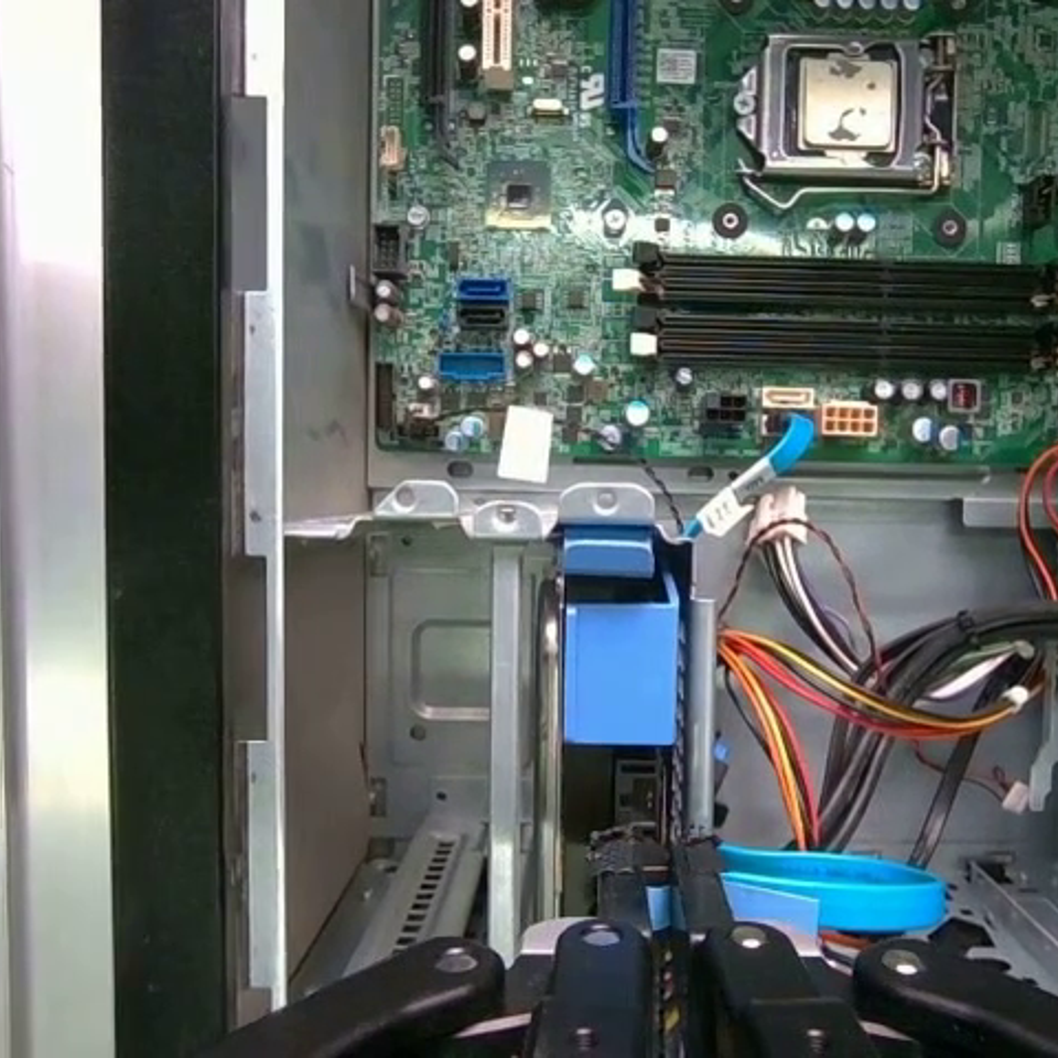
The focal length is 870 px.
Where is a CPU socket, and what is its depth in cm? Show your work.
Position in the image: (838, 111)
Edges: (739, 122), (953, 119)
Apparent span = √((953 - 739)² + (122 - 119)²) = 214 px
Physical span ≈ 7.3 cm
Depth = focal length × physical span / apparent span = 870 × 7.3 / 214 = 29.7 cm
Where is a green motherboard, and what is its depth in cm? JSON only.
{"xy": [649, 203], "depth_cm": 29.7}
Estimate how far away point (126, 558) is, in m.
0.14
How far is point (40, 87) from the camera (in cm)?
30.8
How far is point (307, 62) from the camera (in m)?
0.24
